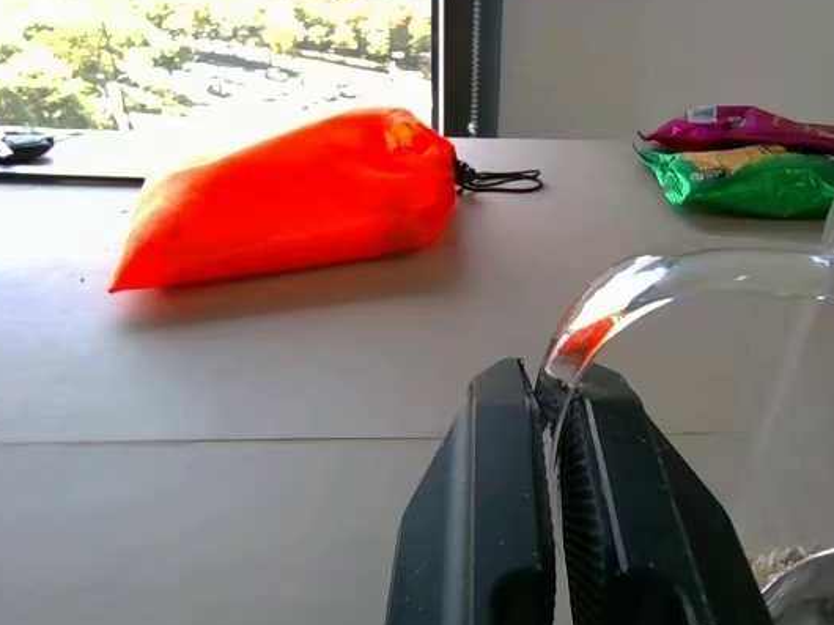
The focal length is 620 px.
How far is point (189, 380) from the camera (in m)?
0.225
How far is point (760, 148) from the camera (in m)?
0.415
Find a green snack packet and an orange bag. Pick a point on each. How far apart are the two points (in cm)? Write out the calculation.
Green snack packet: at (756, 181), depth ≈ 38.5 cm
Orange bag: at (357, 184), depth ≈ 30.0 cm
Offset across the image ≈ 23.2 cm
Depth offset = 38.5 - 30.0 = 8.5 cm
Total distance = √(offset across the image² + depth offset²) = √(23.2² + 8.5²) = 24.7 cm
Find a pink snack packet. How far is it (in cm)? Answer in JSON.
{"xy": [713, 126], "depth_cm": 45.3}
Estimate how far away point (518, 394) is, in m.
0.079
